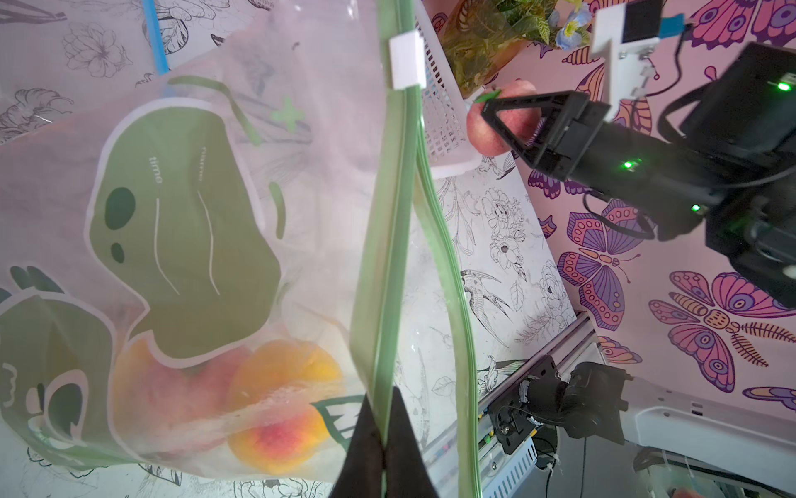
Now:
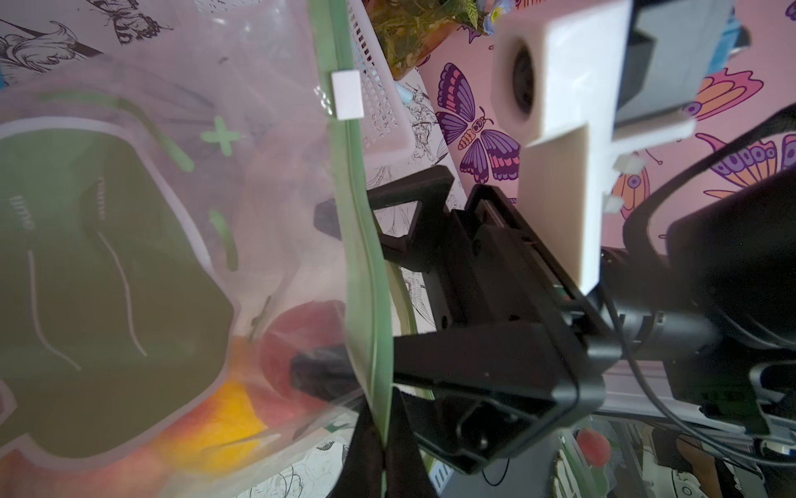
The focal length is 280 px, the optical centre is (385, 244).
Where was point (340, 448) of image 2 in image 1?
hidden
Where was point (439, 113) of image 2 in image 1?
hidden
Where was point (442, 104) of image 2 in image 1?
hidden
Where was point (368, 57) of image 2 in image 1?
[437, 75]
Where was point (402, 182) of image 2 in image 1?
moved
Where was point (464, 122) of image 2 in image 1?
hidden
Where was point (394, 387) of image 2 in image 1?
moved
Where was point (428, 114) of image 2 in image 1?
hidden
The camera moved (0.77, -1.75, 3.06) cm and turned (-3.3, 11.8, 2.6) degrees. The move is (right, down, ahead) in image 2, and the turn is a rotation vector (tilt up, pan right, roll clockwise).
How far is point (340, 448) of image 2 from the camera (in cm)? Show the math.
In image 1: hidden, so can't triangulate
Estimated depth ~ 34.0 cm
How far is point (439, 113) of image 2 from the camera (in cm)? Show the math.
In image 1: hidden, so can't triangulate
Estimated depth ~ 73.1 cm
